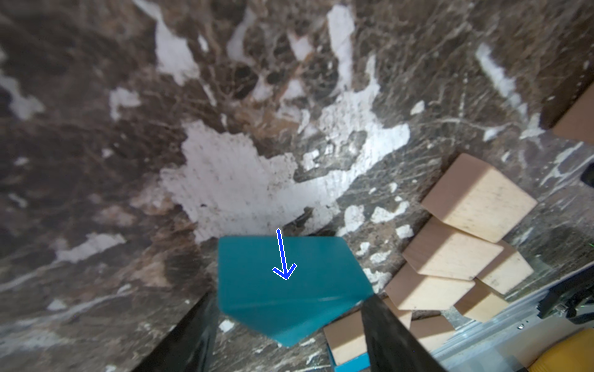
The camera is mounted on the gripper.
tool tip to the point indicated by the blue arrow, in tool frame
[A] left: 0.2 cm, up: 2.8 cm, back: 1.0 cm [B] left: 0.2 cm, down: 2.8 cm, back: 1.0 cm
A
